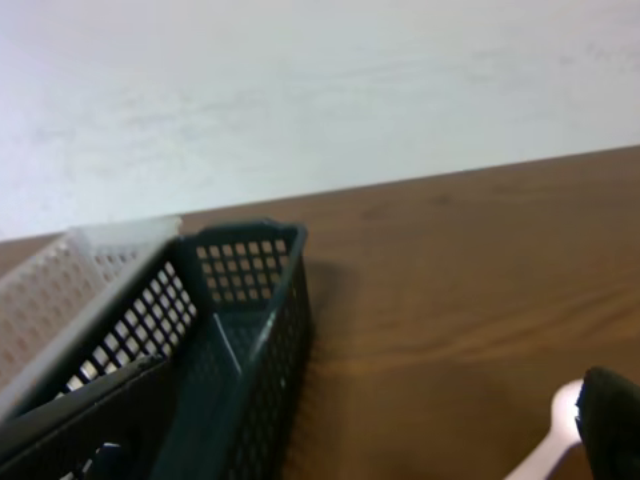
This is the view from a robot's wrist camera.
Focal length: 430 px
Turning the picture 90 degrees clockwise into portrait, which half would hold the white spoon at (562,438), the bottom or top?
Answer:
bottom
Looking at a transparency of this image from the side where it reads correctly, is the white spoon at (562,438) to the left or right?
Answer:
right
